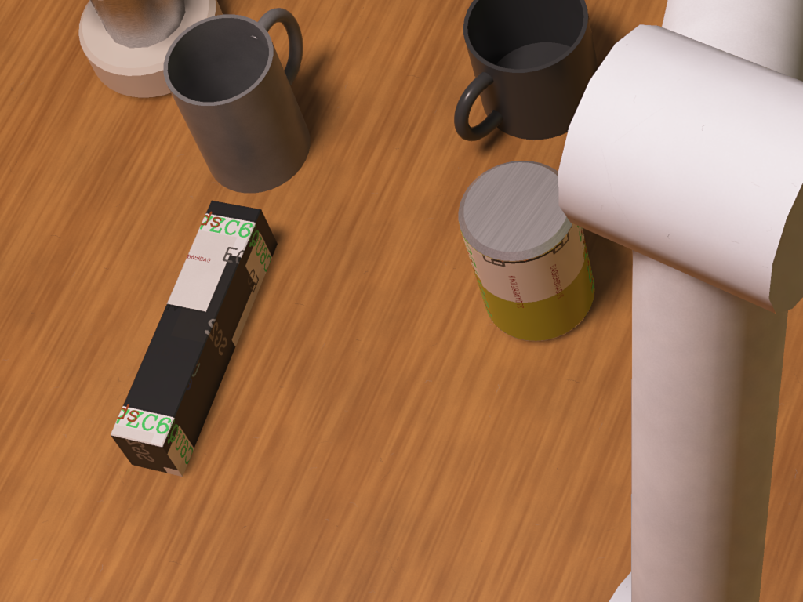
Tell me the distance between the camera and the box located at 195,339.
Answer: 4.2 ft
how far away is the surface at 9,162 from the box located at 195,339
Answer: 0.9 ft
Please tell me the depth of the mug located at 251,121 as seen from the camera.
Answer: 4.4 ft
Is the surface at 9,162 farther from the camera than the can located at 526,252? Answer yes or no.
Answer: yes
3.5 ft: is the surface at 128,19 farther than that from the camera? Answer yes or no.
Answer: yes
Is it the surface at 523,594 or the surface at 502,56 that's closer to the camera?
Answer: the surface at 523,594
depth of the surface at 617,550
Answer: 4.0 ft
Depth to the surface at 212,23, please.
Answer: 4.4 ft
